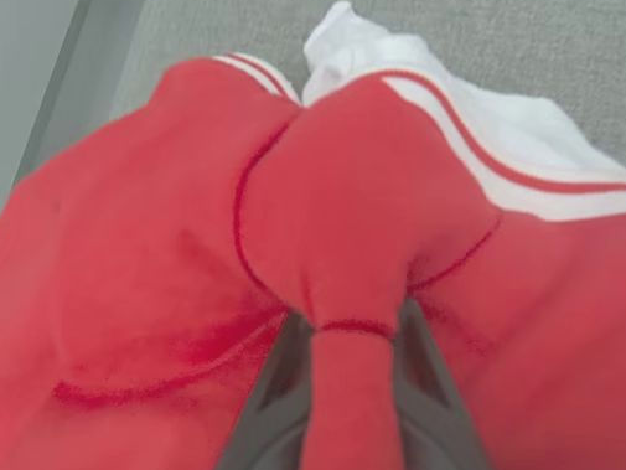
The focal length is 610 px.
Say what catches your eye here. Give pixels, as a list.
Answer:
- garment [115,252]

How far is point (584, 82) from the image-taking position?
0.714ft

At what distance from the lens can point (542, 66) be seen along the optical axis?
22.3 cm

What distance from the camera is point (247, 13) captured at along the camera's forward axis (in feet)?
0.86

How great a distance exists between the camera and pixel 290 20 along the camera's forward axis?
0.841 feet

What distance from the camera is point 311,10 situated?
10.05 inches
